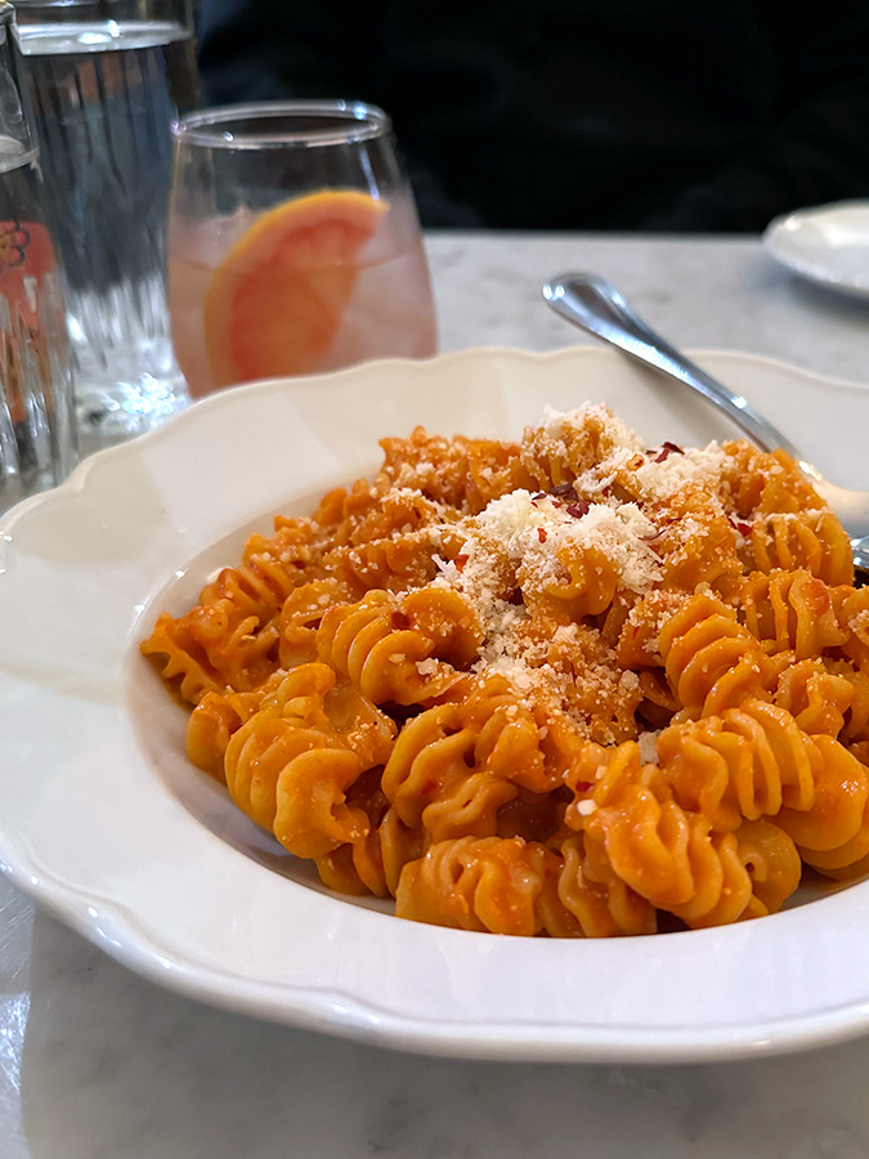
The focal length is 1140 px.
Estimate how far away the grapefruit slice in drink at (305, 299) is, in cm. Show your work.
Endpoints: (320, 191), (244, 381)
Real size: about 6.8 cm
Size in the image = sqrt((320 - 244)^2 + (381 - 191)^2) = 205 px
Depth = focal length * real size / size in the image = 1140 * 6.8 / 205 = 37.8 cm
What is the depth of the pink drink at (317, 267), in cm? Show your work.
Endpoints: (297, 101), (297, 375)
Real size: about 9.1 cm
Size in the image = 375 - 101 = 274 px
Depth = focal length * real size / size in the image = 1140 * 9.1 / 274 = 37.9 cm
